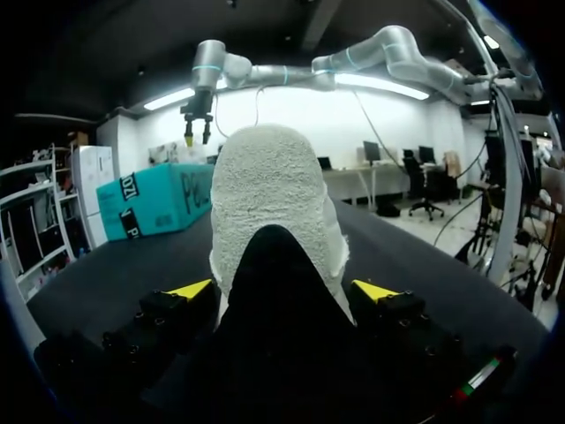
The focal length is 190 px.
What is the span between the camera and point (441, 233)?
1.698 meters

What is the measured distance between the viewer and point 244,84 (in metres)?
0.583

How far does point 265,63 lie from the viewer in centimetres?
238.6

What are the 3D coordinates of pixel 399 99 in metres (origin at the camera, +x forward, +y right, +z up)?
(2.959, 2.612, 2.634)

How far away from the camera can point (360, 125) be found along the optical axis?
120.15 inches

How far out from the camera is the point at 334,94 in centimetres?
288.3

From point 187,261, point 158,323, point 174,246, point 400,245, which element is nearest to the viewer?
point 158,323

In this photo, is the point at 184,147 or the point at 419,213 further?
the point at 184,147

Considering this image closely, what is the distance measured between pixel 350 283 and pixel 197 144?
3291mm

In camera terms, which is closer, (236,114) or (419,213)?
(419,213)

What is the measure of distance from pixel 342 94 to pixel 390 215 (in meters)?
2.392

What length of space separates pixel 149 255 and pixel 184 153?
3126 mm

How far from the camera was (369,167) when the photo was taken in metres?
2.812

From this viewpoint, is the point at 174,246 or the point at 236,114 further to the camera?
the point at 236,114

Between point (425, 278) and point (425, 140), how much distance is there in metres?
4.847

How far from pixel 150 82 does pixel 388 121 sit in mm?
4736

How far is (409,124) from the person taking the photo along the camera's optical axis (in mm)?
3105

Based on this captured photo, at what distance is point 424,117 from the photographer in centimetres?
307.3

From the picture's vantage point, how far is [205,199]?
563mm

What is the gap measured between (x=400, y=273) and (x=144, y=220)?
0.495m

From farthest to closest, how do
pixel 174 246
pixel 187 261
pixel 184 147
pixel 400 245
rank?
pixel 184 147, pixel 174 246, pixel 187 261, pixel 400 245

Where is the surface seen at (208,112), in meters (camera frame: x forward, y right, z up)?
(0.522, -0.250, 0.350)

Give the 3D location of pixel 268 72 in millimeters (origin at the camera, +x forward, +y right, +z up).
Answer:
(559, -55, 551)
